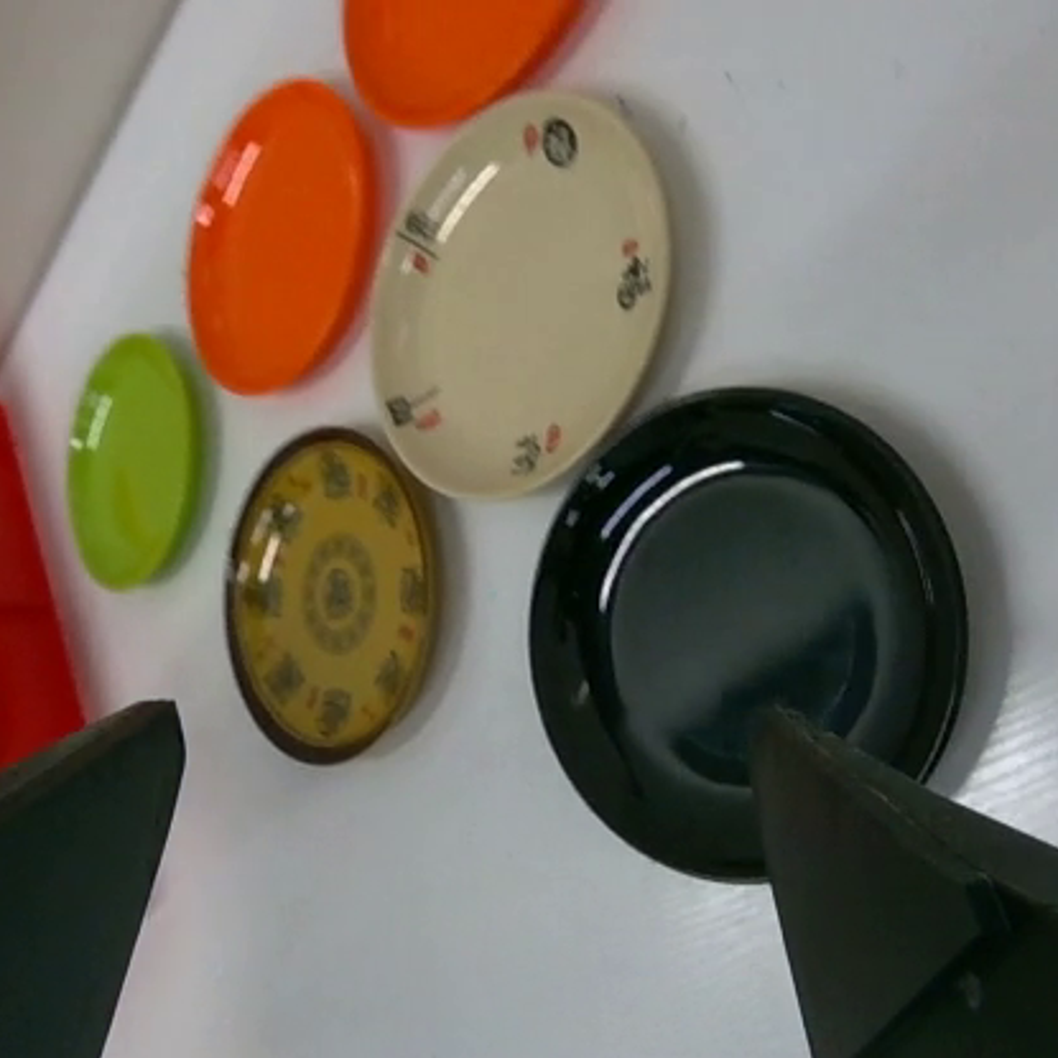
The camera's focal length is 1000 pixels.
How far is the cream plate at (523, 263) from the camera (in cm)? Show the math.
Physical size ~ 15.2 cm
Edge pixels: (521, 95), (521, 493)
Apparent size = 493 - 95 = 398 px
Depth = focal length * physical size / apparent size = 1000 * 15.2 / 398 = 38.2 cm
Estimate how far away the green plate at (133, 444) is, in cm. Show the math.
Physical size ~ 14.5 cm
Edge pixels: (135, 335), (135, 585)
Apparent size = 585 - 335 = 250 px
Depth = focal length * physical size / apparent size = 1000 * 14.5 / 250 = 58.0 cm
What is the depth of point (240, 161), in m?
0.508
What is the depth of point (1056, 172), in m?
0.258
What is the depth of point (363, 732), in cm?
43.3
